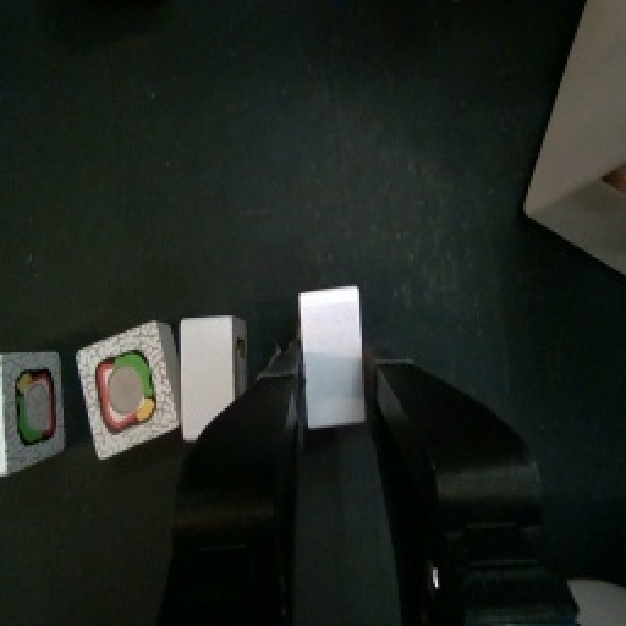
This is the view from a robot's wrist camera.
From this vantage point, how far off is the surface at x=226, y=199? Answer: 18.7 cm.
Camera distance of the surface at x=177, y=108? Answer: 19.0 cm.
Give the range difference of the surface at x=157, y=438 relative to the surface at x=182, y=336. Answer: 2.6 cm.
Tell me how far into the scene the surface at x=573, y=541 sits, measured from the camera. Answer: 18.2 cm.
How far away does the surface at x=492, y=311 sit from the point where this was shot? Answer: 18.9 cm.
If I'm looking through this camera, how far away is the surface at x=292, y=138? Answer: 19.1 cm.
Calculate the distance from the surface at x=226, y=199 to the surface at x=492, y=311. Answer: 13.7 cm.
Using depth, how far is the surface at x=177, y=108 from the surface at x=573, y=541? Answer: 24.9 cm.
